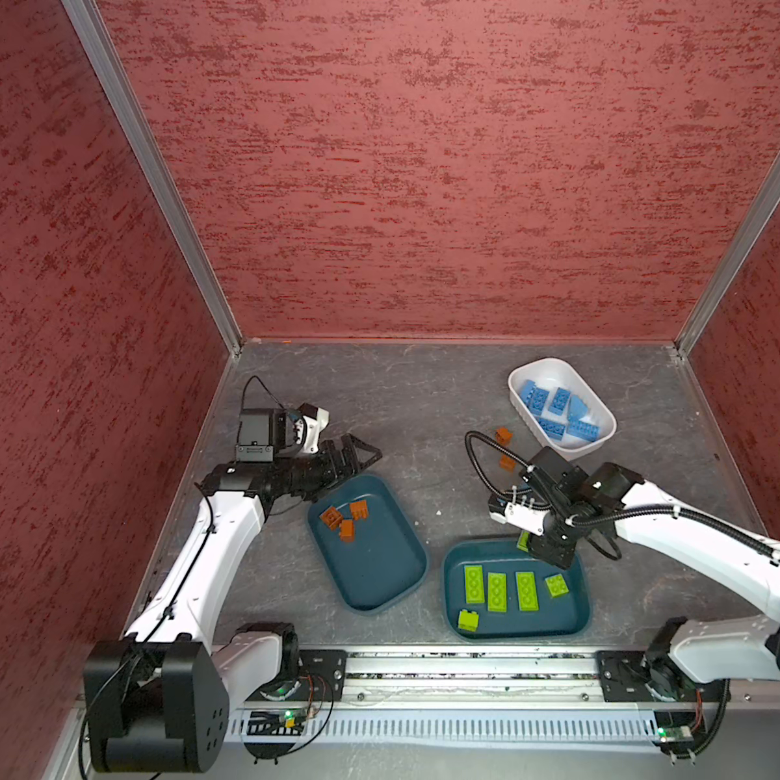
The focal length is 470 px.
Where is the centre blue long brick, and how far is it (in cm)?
(558, 403), 109.8 cm
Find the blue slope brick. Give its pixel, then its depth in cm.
(576, 408), 109.8 cm
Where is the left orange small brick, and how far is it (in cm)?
(333, 519), 90.4 cm
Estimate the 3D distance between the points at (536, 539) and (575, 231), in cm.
66.7
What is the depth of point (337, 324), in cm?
124.8
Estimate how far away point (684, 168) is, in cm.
93.0
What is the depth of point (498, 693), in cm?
73.9
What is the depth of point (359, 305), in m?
1.191
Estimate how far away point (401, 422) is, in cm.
109.0
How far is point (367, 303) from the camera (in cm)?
119.1
